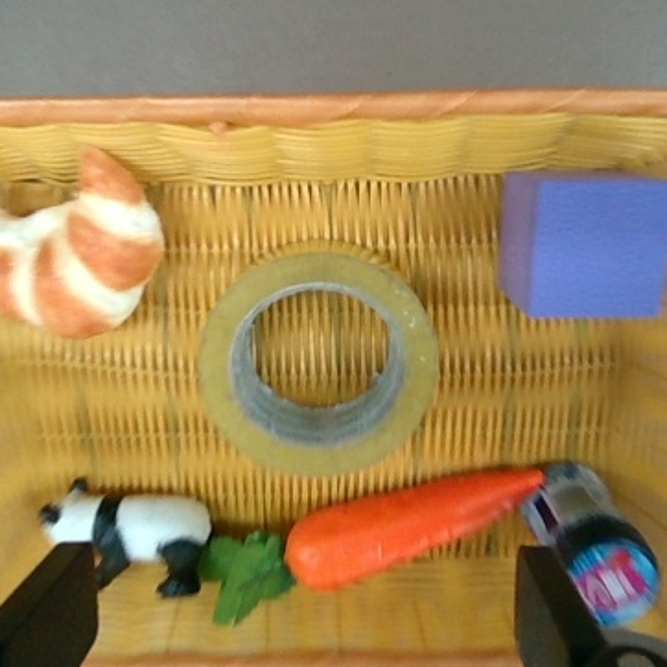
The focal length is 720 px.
TCP approach offset of the croissant	16.7 cm.
end effector tip to the tape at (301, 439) distance	18.9 cm.
gripper tip distance to the block	20.6 cm.
side shift to align with the croissant	11.8 cm to the left.
the basket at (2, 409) forward distance from tips along the tool axis	21.5 cm.
left or right from the jaws to the basket	Left.
